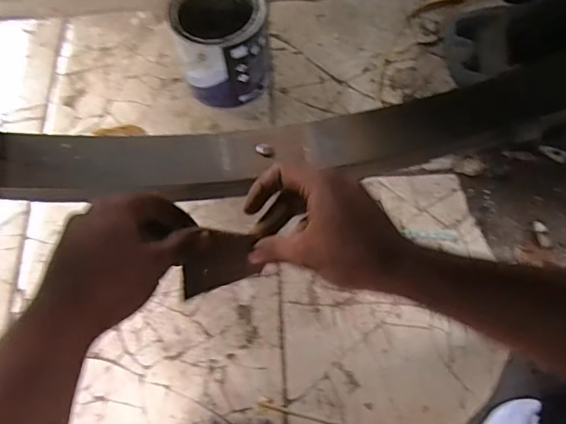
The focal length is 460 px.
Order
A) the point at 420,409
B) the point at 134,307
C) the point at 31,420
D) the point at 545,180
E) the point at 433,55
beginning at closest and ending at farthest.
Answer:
1. the point at 31,420
2. the point at 134,307
3. the point at 420,409
4. the point at 545,180
5. the point at 433,55

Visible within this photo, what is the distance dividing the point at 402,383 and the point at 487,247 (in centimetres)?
24.2

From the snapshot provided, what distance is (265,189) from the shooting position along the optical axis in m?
0.374

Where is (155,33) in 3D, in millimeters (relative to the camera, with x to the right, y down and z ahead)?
(-238, -331, 863)

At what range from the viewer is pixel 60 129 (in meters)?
0.782

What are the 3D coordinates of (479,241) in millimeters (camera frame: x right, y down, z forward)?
(298, 45, 706)

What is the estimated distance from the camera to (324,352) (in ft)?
2.115

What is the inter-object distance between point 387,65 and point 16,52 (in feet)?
2.157

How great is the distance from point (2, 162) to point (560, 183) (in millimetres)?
774

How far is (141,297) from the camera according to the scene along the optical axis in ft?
0.979

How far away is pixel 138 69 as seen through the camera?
831 mm

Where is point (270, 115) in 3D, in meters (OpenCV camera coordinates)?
(-0.022, -0.166, 0.798)

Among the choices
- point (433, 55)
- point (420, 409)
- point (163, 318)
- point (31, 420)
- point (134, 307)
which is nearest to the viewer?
point (31, 420)

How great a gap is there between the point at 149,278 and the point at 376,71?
2.089ft

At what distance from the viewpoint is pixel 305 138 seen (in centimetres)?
49.8

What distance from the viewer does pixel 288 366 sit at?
639 millimetres

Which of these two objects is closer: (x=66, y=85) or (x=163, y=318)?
(x=163, y=318)

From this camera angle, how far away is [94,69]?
0.833 m

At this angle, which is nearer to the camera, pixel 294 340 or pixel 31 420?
pixel 31 420

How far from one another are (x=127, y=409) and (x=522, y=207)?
2.163ft

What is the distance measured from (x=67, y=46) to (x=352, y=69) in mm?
519

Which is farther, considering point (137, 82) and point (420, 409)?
point (137, 82)

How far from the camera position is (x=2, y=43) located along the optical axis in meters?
0.825
